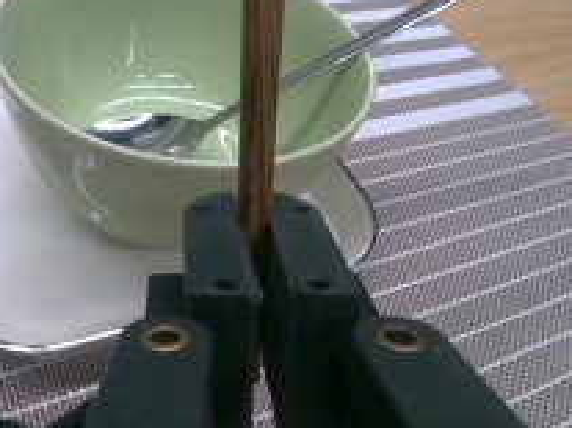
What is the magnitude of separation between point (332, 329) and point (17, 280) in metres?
0.14

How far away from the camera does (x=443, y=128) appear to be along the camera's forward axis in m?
0.31

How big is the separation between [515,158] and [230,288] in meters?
0.26

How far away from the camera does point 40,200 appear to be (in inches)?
8.31

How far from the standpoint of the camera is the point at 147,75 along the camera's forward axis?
0.24 metres

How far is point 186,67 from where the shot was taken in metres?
0.25

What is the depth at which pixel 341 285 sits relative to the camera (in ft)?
0.26

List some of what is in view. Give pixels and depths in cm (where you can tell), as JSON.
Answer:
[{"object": "green bowl", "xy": [178, 73], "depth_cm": 24.6}, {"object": "metal spoon", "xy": [374, 31]}, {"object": "white square plate", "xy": [1, 252], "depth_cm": 19.2}, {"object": "thin wooden chopstick", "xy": [261, 45]}]

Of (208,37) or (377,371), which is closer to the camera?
(377,371)

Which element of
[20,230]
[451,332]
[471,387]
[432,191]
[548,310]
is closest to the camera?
[471,387]

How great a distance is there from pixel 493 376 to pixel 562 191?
0.391 ft

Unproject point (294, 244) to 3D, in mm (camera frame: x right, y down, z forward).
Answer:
(1, 4, 91)

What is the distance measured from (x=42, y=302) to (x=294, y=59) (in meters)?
0.13

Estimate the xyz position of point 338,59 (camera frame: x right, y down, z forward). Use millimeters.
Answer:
(17, -53, 210)

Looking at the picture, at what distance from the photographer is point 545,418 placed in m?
0.22

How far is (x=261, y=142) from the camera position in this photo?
94mm

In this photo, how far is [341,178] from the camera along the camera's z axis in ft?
0.79

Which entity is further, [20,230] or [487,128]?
[487,128]
